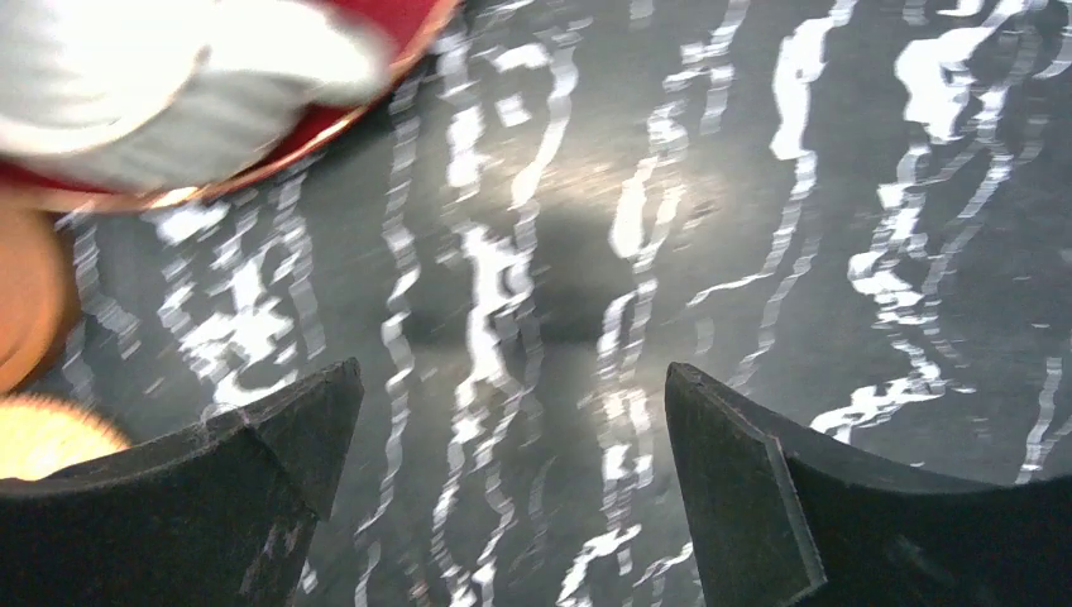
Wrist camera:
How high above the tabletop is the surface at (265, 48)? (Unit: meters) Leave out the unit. 0.074
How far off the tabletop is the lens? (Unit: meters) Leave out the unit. 0.224
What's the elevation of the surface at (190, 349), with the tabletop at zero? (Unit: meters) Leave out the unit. 0.000
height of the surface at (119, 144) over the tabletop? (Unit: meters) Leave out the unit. 0.077
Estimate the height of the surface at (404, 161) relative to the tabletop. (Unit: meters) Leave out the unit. 0.000
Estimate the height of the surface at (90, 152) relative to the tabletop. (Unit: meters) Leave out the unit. 0.077
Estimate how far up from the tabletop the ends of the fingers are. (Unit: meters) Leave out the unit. 0.080
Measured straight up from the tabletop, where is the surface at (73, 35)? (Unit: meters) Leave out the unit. 0.051
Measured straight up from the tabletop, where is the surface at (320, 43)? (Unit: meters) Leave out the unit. 0.070
